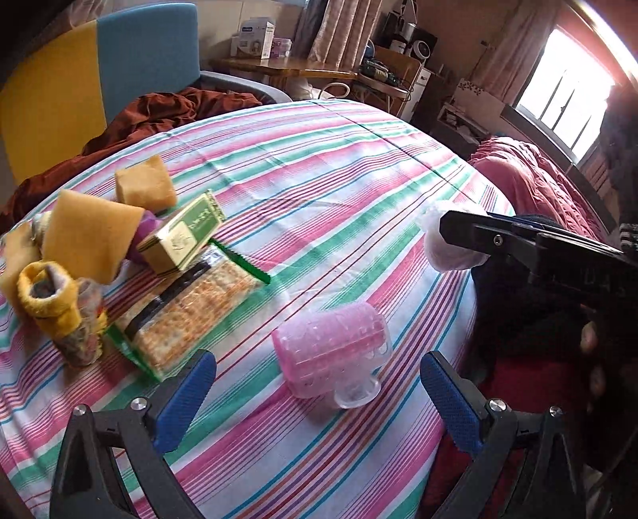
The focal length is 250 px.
- Where along the depth axis is the surface at (306, 257), counting from the camera?
A: 22 inches
B: 5 inches
C: 14 inches
D: 8 inches
- D
- How far is the surface at (192, 387) from where the picture was taken?
A: 2 inches
B: 5 inches
C: 3 inches
- C
- What is the distance between the camera and the surface at (288, 268)?
A: 5 inches
B: 8 inches
C: 3 inches
D: 2 inches
- B
- How far is the surface at (336, 229) to the surface at (192, 387)?
A: 8 inches
B: 4 inches
- A
- If I drew a straight line from the surface at (452, 315) to the surface at (288, 268), how long would it be?
A: 6 inches
B: 4 inches
- A
- Could you estimate how far the surface at (408, 368) is from the camera?
A: 5 inches
B: 7 inches
C: 3 inches
- B
- is the surface at (336, 229) closer than 4 inches to the camera
A: Yes
B: No
- B
- Is the surface at (259, 288) at less than 18 inches from the camera?
A: No
B: Yes
- B
